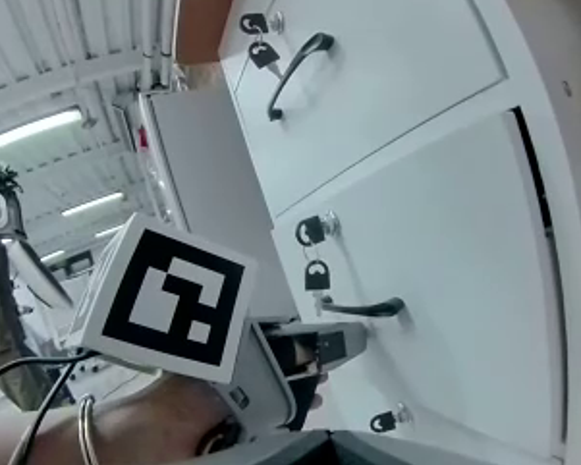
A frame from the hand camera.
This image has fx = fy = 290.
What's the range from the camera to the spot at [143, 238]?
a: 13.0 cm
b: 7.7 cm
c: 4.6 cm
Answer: a
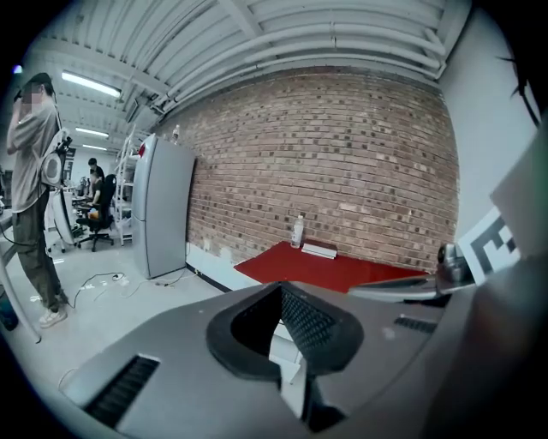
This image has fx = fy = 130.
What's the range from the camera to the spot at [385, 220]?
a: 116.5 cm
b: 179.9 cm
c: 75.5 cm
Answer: c
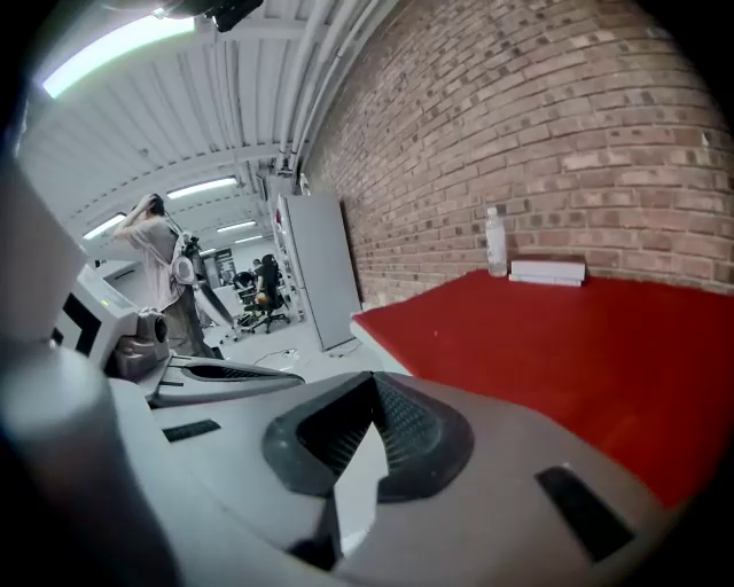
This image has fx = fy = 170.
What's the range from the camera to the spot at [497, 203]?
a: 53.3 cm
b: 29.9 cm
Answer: a
